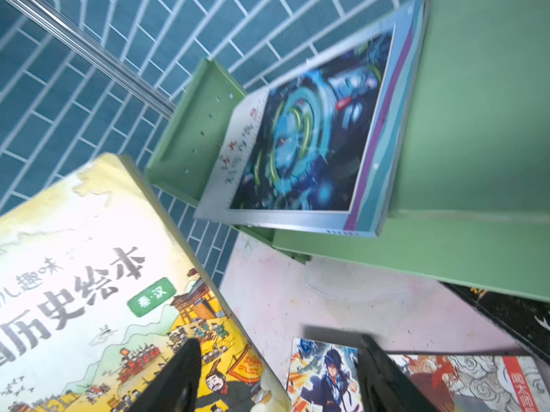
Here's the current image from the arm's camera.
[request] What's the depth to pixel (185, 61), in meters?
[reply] It's 0.508 meters away.
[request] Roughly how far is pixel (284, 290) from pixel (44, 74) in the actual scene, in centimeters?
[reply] About 67.9 centimeters, straight-line.
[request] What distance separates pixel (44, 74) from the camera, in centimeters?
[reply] 50.2 centimeters from the camera.
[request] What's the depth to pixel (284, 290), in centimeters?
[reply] The camera is 52.8 centimeters from pixel (284, 290).
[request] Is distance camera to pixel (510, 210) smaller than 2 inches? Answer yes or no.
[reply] no
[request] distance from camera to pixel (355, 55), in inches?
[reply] Around 8.8 inches.
